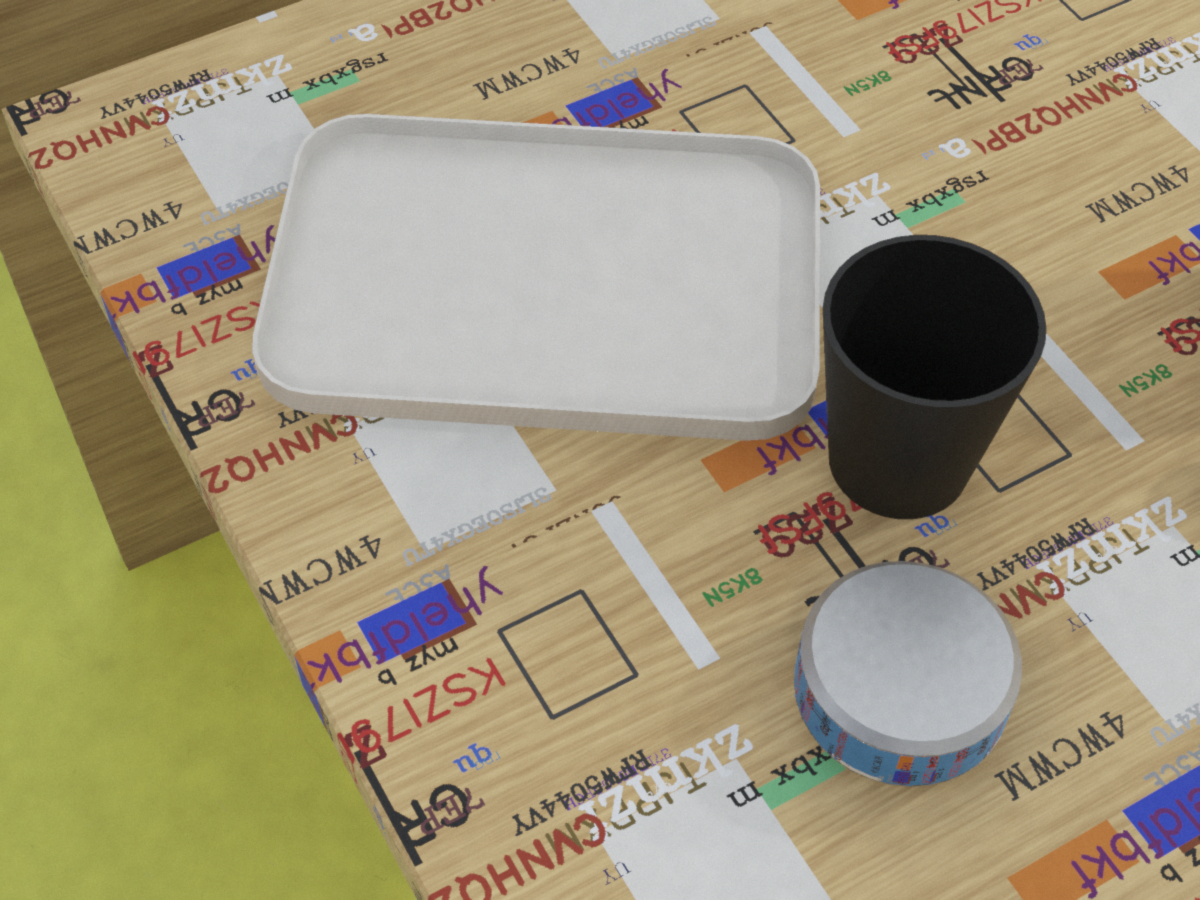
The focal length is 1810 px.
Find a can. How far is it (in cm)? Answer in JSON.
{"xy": [906, 673], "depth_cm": 68.7}
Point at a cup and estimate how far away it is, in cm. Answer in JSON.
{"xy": [923, 348], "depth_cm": 77.3}
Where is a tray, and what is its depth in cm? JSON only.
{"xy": [545, 278], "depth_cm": 84.2}
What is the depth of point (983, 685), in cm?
68.4
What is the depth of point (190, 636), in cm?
160.3
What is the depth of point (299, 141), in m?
0.896
